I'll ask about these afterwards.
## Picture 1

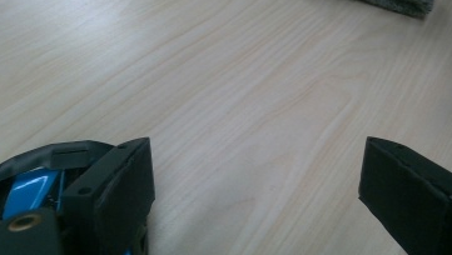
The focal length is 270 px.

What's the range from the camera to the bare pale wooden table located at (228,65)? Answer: 21.6 cm
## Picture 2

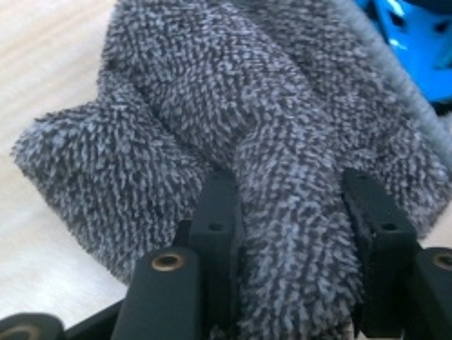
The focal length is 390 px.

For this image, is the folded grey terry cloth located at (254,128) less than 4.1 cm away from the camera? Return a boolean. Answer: false
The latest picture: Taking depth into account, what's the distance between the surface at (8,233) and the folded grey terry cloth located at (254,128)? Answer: 8.9 cm
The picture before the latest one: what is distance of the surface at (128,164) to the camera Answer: 7.9 cm
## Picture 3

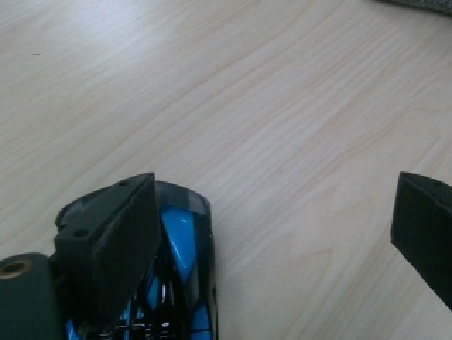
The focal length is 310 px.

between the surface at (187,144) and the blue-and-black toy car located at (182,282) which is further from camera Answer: the surface at (187,144)
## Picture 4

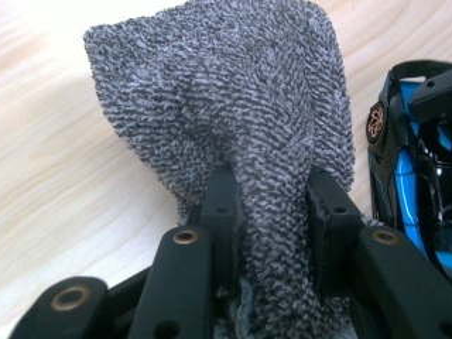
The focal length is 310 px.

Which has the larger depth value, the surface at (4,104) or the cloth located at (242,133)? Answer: the surface at (4,104)
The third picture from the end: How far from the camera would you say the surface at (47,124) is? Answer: 9.1 cm
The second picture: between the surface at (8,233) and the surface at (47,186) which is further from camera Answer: the surface at (8,233)
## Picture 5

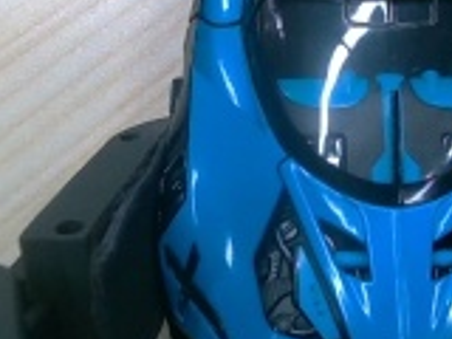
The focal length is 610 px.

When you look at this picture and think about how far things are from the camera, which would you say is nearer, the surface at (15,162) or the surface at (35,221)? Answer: the surface at (35,221)
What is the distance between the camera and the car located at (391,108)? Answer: 7.6 cm
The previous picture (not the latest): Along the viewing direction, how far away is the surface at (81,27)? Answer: 19.0 cm
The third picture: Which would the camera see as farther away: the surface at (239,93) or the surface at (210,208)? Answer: the surface at (239,93)
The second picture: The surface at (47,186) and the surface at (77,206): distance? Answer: 0.8 cm
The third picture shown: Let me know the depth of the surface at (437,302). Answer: 15.3 cm
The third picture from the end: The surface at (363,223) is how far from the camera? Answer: 17.1 cm
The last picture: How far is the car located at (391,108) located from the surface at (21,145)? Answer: 7.6 cm
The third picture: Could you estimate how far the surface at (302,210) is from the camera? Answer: 17.5 cm
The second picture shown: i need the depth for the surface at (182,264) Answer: 6.8 cm
